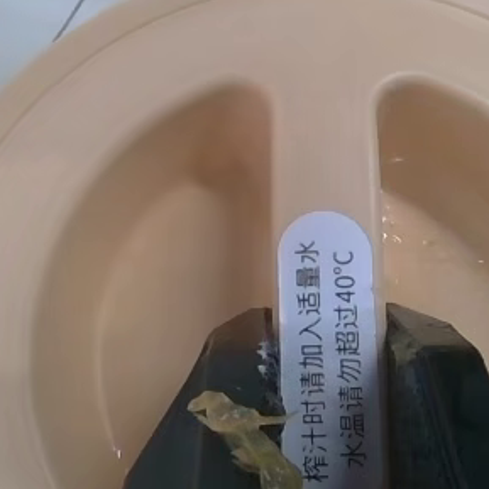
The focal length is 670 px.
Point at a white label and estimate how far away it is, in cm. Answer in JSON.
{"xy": [330, 379], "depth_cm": 8.9}
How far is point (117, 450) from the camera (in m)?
0.109
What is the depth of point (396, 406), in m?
0.084
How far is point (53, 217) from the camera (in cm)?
11.0
